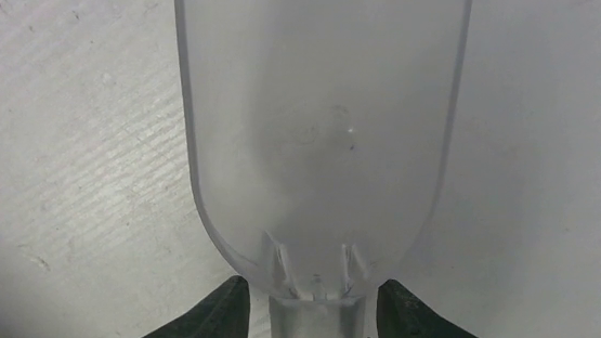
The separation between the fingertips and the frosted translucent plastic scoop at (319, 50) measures 71 millimeters.
